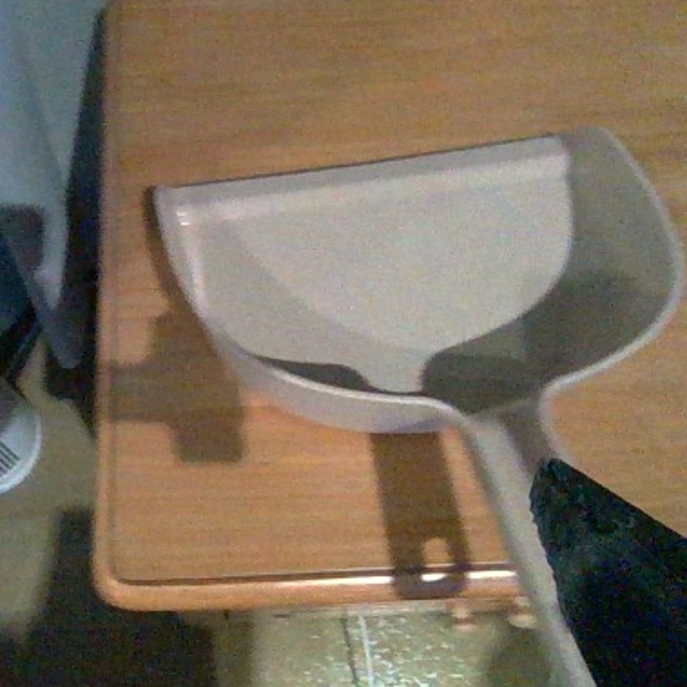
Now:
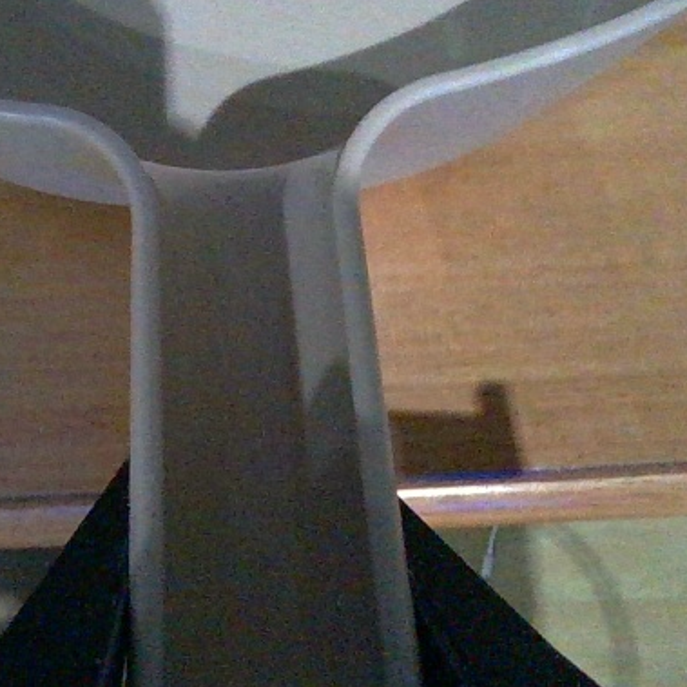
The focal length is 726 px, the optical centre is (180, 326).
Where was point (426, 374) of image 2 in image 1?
hidden
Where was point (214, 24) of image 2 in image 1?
[415, 322]
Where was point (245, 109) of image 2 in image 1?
[438, 367]
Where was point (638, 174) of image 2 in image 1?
[644, 403]
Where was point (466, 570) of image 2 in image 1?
on the gripper
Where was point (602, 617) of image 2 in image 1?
out of view
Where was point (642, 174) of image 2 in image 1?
[646, 403]
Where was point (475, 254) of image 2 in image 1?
[566, 443]
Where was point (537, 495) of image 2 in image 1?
hidden
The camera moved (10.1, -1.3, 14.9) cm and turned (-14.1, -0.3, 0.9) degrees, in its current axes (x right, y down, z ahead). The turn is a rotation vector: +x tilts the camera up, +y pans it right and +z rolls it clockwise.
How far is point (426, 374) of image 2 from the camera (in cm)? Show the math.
Match in image 1: hidden, so can't triangulate
Depth ≈ 15.2 cm
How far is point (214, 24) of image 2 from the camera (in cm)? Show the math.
Match in image 1: (415, 322)
Lens distortion: small
With the camera's turn undone = (415, 322) rotated by (14.1, 0.3, -0.9) degrees = (426, 135)
Disparity in x = 426 - 214 = 212 px
Pixels from centre = 426 - 180 = 246 px
Depth = (focal length * move right - pixels from centre * move ahead) / disparity = (726 * 10.1 - 246 * 14.9) / 212 = (7332.6 - 3665.4) / 212 = 3667.2 / 212 = 17.3 cm
